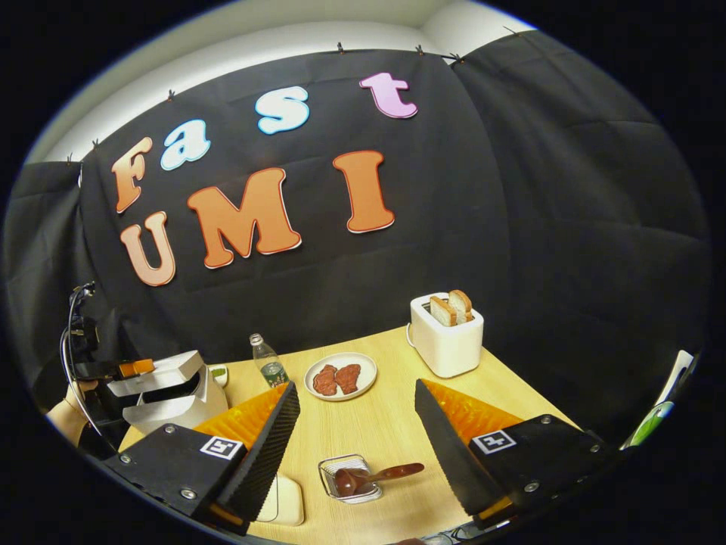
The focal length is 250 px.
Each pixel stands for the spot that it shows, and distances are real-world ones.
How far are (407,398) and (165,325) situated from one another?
0.99m

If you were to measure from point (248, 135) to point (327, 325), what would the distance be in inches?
32.92

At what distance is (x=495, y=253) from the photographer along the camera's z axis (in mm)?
904

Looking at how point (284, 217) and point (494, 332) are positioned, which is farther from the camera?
point (494, 332)

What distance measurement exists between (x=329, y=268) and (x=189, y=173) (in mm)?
662

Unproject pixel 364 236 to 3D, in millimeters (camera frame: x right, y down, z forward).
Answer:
(4, -136, 806)

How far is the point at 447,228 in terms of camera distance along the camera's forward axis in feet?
2.77

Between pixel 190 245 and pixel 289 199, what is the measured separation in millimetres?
410

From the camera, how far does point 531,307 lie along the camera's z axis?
2.602 ft

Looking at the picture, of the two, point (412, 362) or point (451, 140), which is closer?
point (412, 362)

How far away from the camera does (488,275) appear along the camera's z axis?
0.92 metres

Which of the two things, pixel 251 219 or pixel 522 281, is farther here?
pixel 522 281

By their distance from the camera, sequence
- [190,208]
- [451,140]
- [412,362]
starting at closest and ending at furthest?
[412,362] → [190,208] → [451,140]

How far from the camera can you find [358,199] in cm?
77.3

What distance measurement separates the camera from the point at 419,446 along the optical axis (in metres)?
0.33

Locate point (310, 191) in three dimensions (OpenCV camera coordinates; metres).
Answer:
(-0.168, -0.300, 0.739)

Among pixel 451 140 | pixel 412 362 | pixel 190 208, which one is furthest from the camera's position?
pixel 451 140

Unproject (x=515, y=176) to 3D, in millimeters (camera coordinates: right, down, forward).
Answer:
(581, -413, 725)

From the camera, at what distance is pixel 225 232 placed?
2.354ft

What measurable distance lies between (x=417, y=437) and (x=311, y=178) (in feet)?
2.76

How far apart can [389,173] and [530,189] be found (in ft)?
1.72

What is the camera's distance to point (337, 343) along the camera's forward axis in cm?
88.8

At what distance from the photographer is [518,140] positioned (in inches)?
24.89
